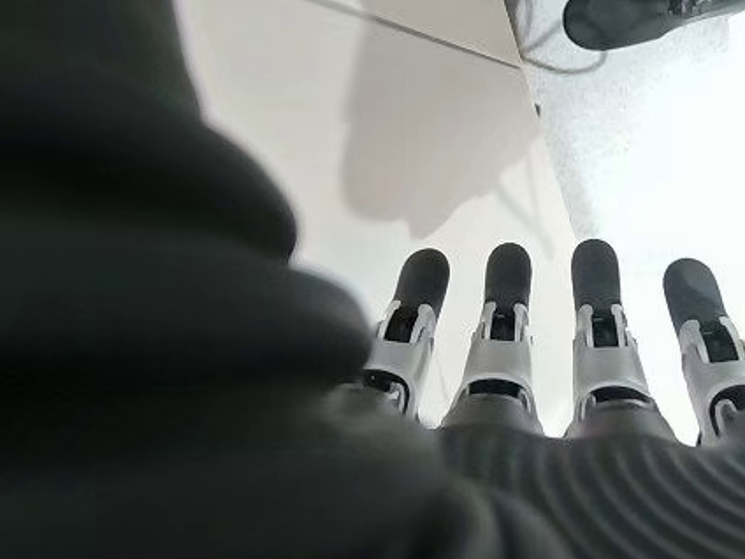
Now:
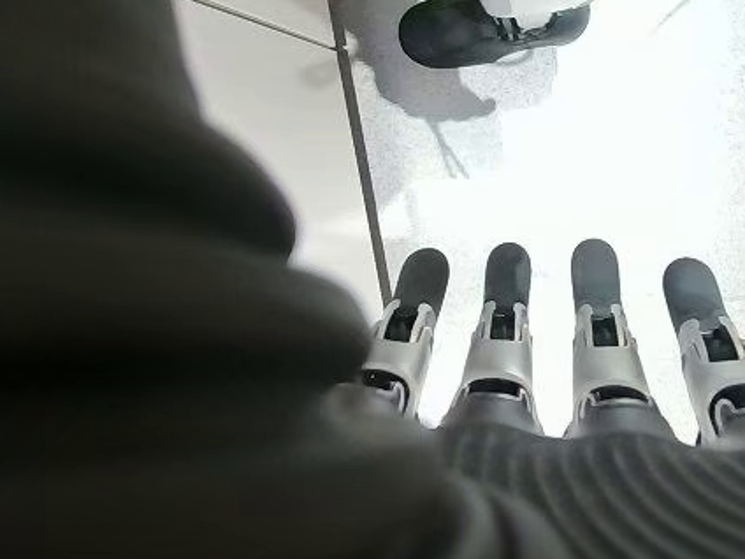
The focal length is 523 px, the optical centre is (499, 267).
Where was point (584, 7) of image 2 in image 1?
out of view
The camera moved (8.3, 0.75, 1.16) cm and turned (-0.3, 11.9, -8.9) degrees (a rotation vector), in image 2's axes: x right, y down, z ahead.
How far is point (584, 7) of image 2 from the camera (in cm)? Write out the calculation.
Match in image 1: out of view, so can't triangulate
Depth: about 45.2 cm
